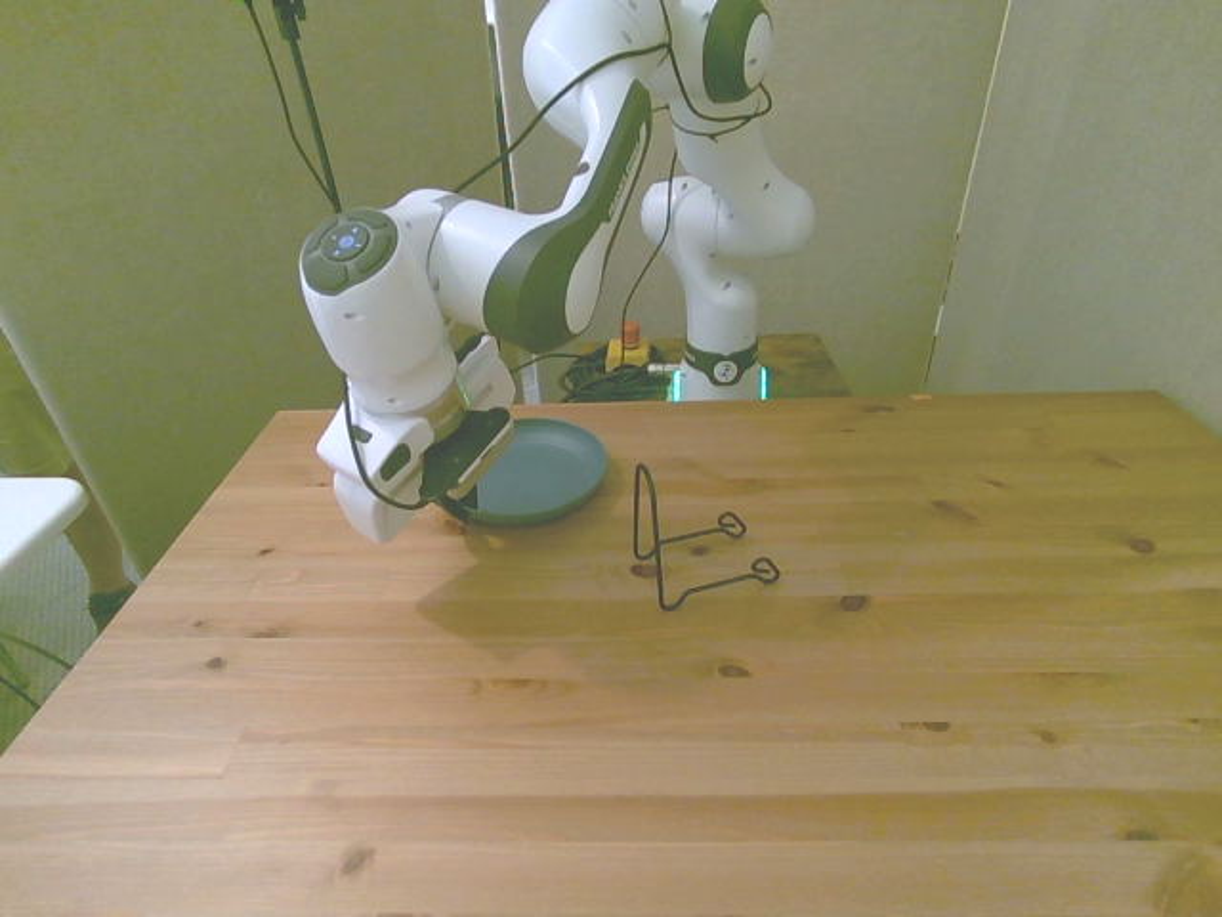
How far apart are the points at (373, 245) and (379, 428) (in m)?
0.153
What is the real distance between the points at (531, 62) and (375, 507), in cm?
40.3
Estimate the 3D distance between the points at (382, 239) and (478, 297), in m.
0.079
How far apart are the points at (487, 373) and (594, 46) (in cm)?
28.8
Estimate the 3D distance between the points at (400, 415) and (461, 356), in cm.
9.9
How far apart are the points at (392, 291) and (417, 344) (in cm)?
4.9
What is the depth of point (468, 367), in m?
0.667
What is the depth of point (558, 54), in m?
0.620
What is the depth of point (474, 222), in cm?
55.1
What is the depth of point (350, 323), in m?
0.506
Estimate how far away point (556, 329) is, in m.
0.551
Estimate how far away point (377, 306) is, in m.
0.502
